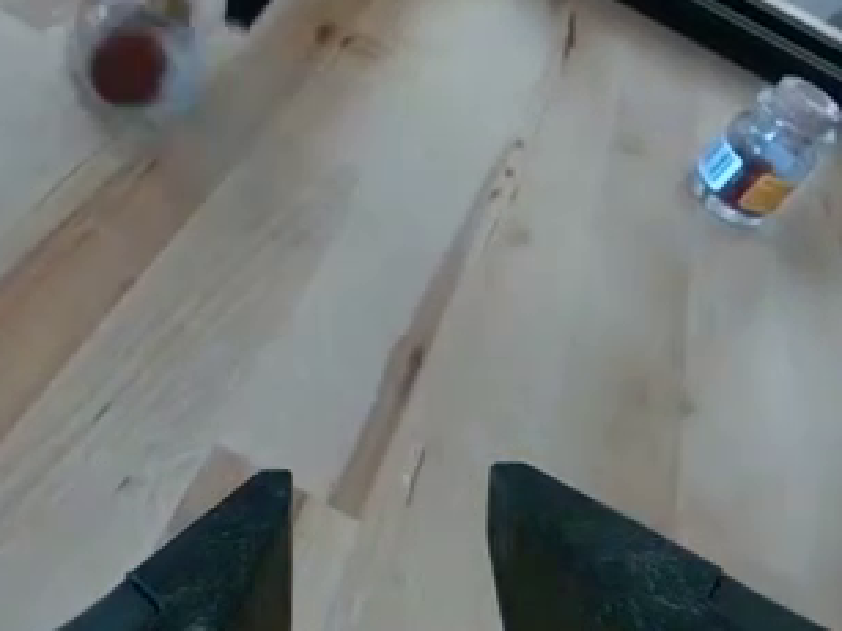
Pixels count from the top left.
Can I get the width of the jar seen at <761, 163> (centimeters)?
Approximately 4.1 cm.

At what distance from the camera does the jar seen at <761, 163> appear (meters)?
Maybe 0.393 m.

